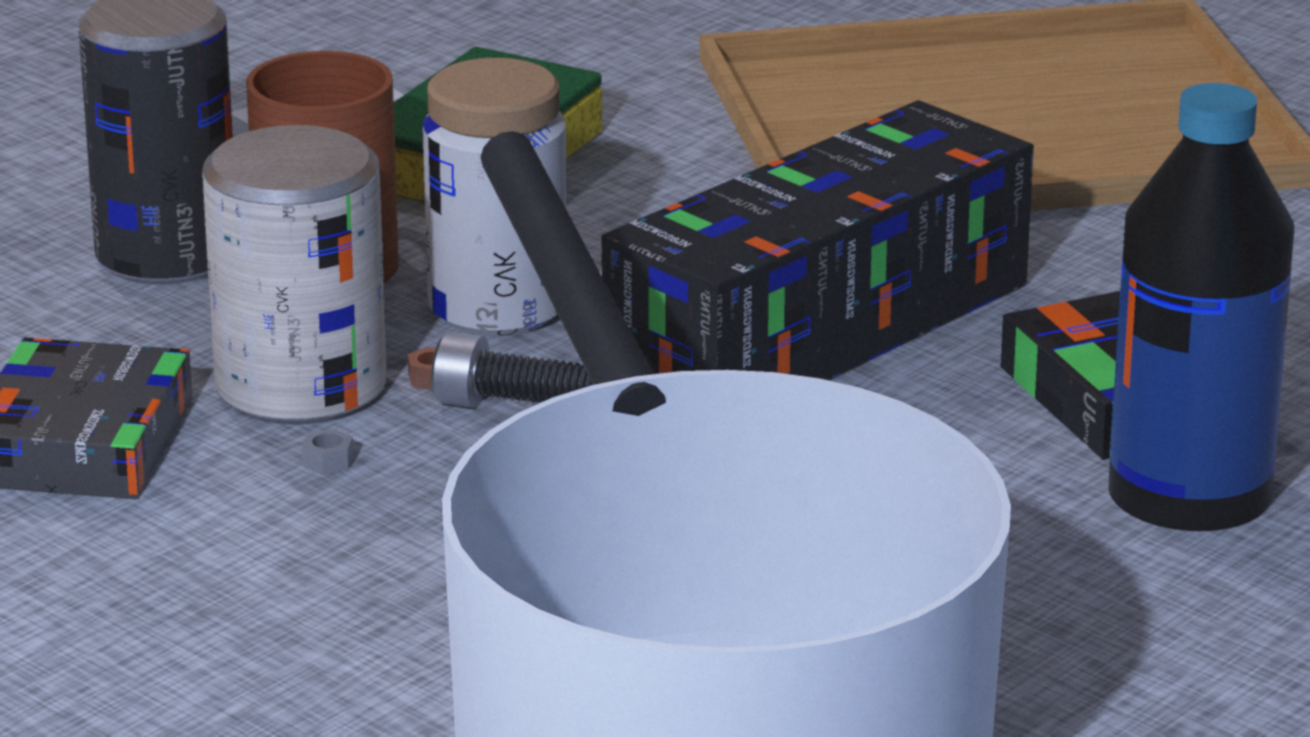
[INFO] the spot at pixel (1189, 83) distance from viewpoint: 2.0m.
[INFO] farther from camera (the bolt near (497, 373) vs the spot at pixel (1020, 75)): The spot at pixel (1020, 75).
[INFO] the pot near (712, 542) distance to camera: 1.5m.
